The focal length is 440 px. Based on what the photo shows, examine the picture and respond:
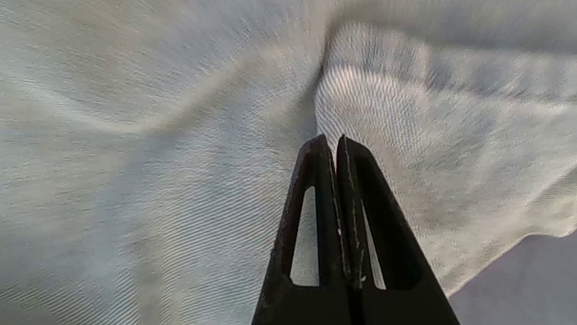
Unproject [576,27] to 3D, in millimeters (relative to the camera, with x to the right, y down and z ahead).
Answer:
(133, -62, 199)

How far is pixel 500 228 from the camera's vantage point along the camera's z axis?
223 mm

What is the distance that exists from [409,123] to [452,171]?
0.04 meters

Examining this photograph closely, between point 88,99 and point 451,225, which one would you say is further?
point 451,225

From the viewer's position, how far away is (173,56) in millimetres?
151

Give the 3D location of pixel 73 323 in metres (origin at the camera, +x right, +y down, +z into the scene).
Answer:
(-0.083, 0.062, 0.170)

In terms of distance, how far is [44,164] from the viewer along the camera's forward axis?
152mm

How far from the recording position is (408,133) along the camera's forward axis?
7.26 inches

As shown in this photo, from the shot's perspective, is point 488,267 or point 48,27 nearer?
point 48,27

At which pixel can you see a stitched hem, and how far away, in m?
(503, 78), 0.193 m

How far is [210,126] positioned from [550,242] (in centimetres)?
20.9

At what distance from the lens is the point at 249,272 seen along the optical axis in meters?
0.18

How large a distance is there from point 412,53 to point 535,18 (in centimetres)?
6.6

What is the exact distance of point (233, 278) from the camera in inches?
7.01

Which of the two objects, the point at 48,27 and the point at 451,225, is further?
the point at 451,225

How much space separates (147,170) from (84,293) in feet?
0.18

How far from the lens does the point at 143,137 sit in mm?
159

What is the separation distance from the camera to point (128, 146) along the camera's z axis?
15.9 centimetres
